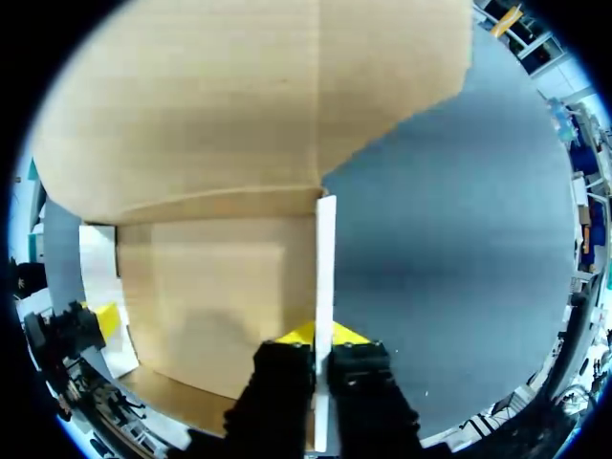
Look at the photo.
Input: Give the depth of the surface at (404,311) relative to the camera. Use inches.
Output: 4.4 inches
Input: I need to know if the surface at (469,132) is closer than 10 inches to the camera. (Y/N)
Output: Y
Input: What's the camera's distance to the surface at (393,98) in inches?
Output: 4.2 inches
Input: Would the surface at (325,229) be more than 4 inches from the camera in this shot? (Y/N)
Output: N
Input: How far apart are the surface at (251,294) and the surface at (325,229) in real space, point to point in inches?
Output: 2.6 inches
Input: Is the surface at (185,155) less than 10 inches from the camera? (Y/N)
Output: Y
